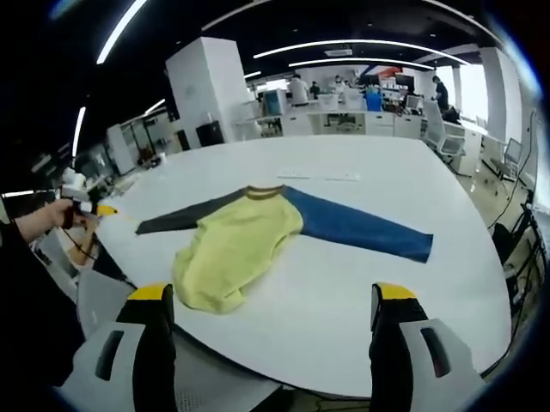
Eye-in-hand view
From where the picture was taken, the spot at (417, 249) is about 0.28 m away.
The estimated depth of the spot at (247, 259) from the camera is 0.36 m.
In this image, the depth of the spot at (192, 156) is roughly 1.33 m.
From the camera's viewpoint, the farther of the spot at (154, 197) and the spot at (218, 257) is the spot at (154, 197).
The straight-line distance between the spot at (192, 156) and the spot at (154, 197) is 0.64 m.
The camera sees the spot at (129, 165) at a depth of 4.82 m.
